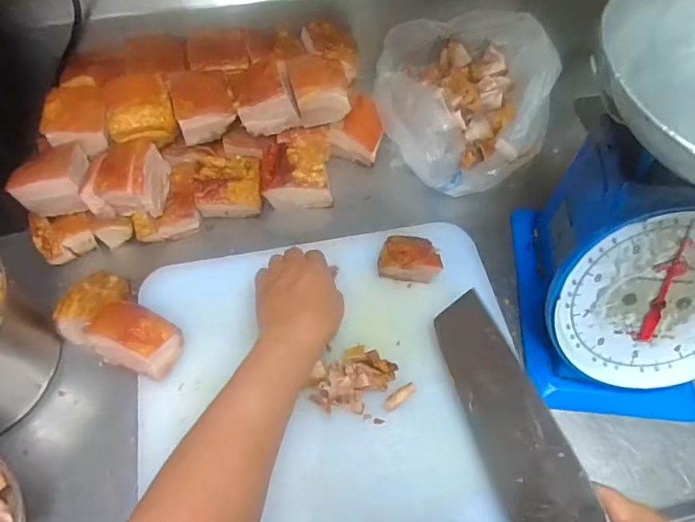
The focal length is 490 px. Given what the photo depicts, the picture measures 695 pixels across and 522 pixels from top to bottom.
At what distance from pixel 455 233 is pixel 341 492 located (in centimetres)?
32.1

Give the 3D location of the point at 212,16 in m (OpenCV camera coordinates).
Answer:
(-0.185, -0.336, 0.678)

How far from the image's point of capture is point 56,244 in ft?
1.913

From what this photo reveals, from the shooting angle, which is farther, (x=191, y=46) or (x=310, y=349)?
(x=191, y=46)

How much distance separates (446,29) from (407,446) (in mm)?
565

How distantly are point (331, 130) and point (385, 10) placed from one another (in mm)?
218

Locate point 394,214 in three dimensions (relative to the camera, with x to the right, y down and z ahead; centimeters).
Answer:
(6.5, -6.4, 68.4)

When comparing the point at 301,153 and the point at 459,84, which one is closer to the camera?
the point at 301,153

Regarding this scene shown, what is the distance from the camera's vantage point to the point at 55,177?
0.543m

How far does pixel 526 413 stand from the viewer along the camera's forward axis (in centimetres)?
43.6

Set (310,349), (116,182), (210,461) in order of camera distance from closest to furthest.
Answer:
(210,461) < (310,349) < (116,182)

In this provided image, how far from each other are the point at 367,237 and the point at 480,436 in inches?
10.09

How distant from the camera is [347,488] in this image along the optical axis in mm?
460

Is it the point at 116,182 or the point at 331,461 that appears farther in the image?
the point at 116,182

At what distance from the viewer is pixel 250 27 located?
0.679 metres

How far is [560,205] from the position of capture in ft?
1.799

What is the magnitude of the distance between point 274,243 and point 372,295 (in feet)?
0.595

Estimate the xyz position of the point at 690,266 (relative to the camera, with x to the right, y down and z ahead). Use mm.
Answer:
(313, 5, 450)

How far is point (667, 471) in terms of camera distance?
0.498 metres

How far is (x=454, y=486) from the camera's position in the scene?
45.7 cm

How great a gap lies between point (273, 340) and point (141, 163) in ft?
0.945

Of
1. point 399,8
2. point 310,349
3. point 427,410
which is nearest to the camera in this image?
point 310,349

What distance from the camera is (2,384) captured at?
0.479 m
